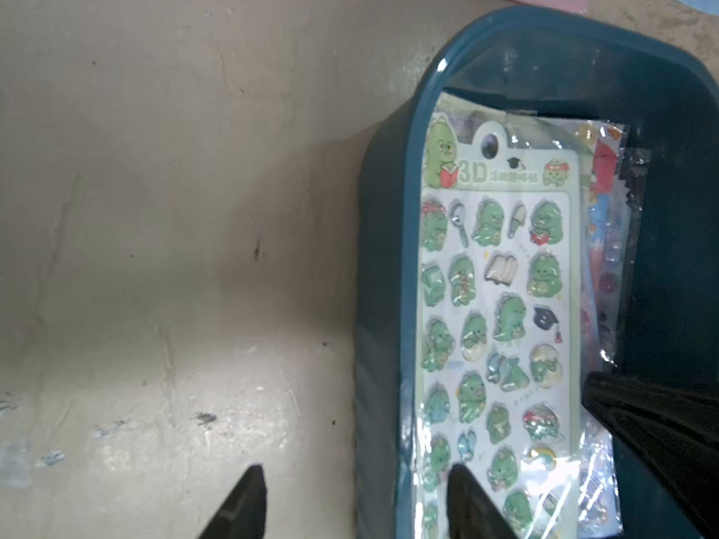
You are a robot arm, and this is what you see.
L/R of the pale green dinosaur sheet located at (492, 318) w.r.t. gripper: Right.
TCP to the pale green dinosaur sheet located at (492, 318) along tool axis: 80 millimetres.
